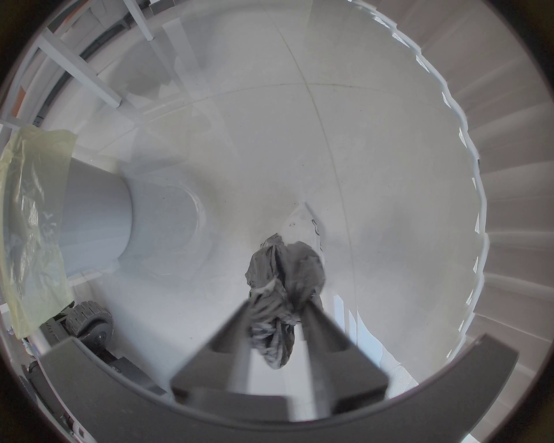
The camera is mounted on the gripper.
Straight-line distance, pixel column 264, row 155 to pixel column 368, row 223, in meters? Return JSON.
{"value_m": 0.210}
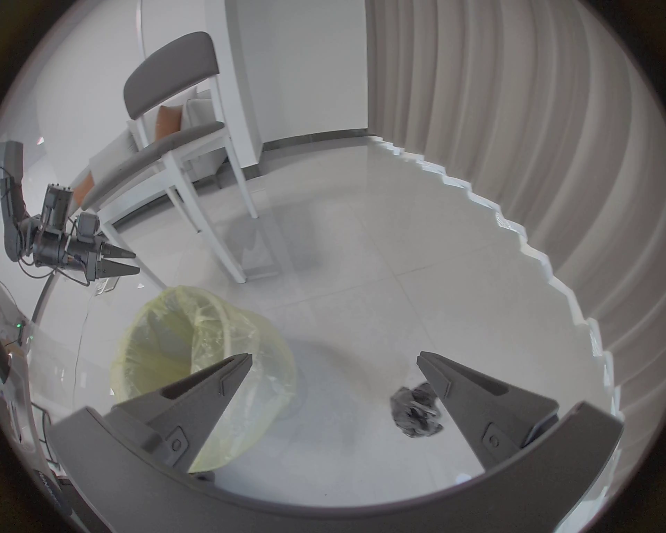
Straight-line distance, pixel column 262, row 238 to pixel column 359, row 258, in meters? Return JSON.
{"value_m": 0.385}
